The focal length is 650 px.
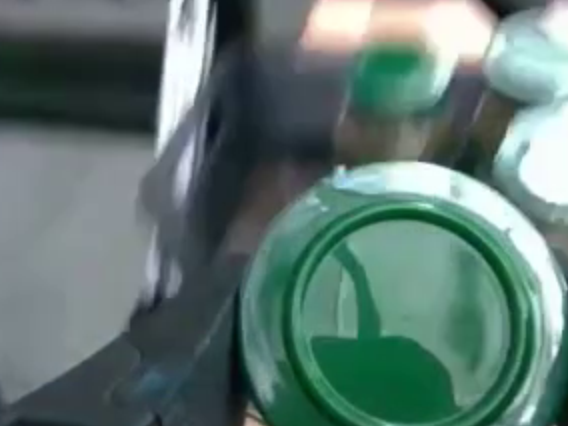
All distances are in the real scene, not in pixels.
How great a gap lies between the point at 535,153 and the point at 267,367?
6.51 inches

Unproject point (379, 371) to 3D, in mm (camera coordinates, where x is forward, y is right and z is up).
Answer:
(78, 11, -19)

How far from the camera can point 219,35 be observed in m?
0.333

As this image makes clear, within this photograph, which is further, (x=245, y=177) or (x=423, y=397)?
(x=245, y=177)

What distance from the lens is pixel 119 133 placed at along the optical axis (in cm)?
40.9

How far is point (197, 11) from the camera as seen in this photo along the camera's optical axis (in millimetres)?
321

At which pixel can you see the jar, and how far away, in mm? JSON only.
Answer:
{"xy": [407, 327], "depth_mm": 79}

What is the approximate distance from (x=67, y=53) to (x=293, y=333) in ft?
1.399

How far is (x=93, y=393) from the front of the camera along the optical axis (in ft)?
0.212

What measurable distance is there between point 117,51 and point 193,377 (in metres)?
0.416

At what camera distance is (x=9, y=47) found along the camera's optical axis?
46.6 cm

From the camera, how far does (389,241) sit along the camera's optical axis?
0.083m

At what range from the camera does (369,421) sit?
0.077 m

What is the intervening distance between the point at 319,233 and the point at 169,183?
20.5 cm

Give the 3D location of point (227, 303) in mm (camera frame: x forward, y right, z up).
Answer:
(86, -7, -12)

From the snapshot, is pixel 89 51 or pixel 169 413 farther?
pixel 89 51

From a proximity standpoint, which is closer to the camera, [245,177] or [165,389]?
[165,389]

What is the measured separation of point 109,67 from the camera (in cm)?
44.0
